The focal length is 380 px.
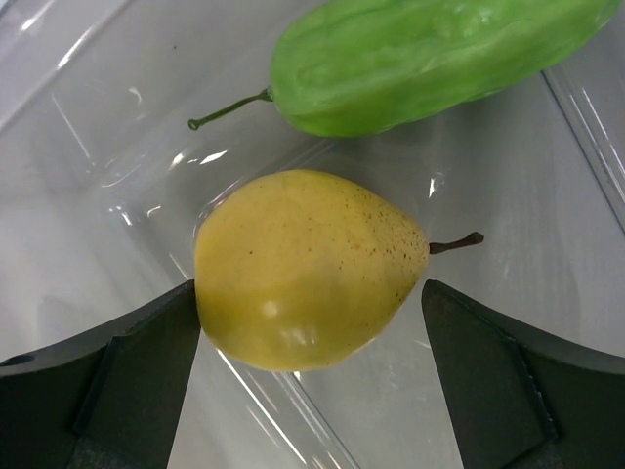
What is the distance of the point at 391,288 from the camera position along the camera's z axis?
0.129 meters

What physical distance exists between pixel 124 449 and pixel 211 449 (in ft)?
0.606

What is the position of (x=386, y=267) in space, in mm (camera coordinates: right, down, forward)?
(23, 9, 127)

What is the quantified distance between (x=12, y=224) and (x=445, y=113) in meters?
0.247

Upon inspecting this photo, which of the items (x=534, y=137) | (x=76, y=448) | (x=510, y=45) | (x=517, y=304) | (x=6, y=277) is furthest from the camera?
(x=6, y=277)

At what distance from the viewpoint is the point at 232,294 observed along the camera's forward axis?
0.120m

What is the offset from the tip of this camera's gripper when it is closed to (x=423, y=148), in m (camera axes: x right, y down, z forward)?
(0.049, -0.060, 0.020)

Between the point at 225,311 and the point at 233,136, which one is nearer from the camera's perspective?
the point at 225,311

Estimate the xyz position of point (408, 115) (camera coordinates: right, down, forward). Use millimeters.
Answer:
(32, -42, 132)

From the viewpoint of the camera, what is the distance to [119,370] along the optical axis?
86 millimetres

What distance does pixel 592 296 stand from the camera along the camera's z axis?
17.5 cm

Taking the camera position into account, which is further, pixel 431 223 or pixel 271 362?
pixel 431 223

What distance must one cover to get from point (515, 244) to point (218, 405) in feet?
0.628

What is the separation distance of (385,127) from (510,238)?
0.084 metres

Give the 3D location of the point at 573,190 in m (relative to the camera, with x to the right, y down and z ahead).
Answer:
(0.111, -0.021, 0.163)

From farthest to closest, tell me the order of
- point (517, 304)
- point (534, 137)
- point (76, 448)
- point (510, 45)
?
1. point (517, 304)
2. point (534, 137)
3. point (510, 45)
4. point (76, 448)

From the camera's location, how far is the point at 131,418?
9.1 cm

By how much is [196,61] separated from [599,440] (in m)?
0.192

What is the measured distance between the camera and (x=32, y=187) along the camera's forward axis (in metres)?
0.213

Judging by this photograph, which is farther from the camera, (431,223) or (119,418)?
(431,223)

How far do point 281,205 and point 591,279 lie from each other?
14.8 centimetres

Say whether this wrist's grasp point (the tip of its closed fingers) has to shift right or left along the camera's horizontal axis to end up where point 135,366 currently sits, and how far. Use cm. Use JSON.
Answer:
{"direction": "left", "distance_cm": 4.3}

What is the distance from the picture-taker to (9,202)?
0.719 ft

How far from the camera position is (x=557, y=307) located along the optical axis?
7.05 inches

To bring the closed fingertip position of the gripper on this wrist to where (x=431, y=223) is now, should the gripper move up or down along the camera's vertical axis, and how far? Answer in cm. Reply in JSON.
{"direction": "up", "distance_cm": 2.7}

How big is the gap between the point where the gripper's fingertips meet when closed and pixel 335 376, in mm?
87

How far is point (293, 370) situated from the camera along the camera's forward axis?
128mm
